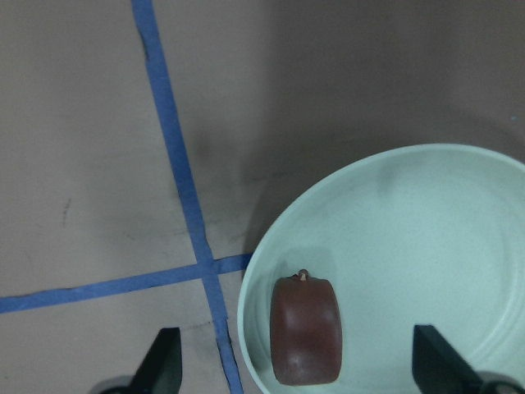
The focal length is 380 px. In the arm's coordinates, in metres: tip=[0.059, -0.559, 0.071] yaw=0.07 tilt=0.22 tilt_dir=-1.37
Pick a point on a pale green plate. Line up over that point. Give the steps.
Pale green plate: pixel (413, 230)
Where the gripper would land: (282, 262)
Offset right in the picture ≈ 0.077 m
Offset up in the picture ≈ 0.016 m
Picture right, in the arm's axes = (cos(yaw), sin(yaw)) = (cos(0.07), sin(0.07)) = (0.998, 0.070)
Picture up, in the arm's axes = (-sin(yaw), cos(yaw)) = (-0.070, 0.998)
Move = offset right × picture right + offset up × picture up = 0.077 × (0.998, 0.070) + 0.016 × (-0.070, 0.998) = (0.076, 0.021) m
Goal = tip + move = (0.059, -0.559) + (0.076, 0.021) = (0.135, -0.538) m
Length of the move = √(0.076² + 0.021²) = 0.079 m
Lined up to begin with (within 0.02 m)? 0.079 ≥ 0.02, so no
